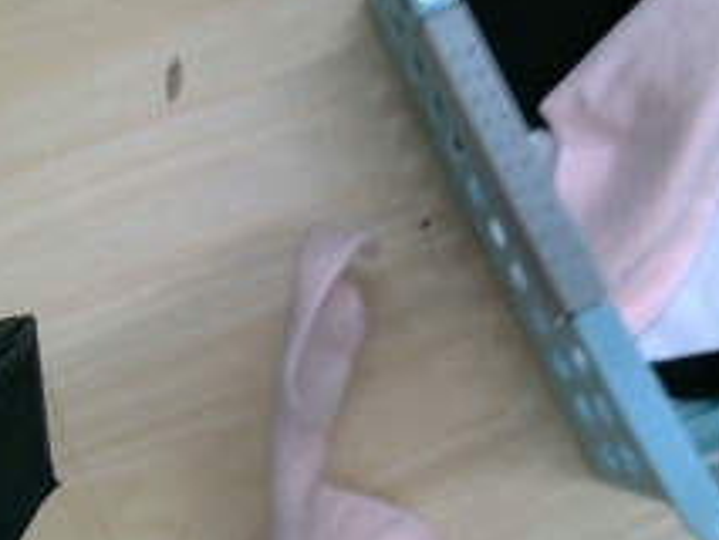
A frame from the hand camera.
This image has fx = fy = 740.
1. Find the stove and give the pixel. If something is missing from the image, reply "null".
null
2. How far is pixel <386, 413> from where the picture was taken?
About 241 mm.
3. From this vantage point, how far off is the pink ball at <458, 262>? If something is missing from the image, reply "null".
null
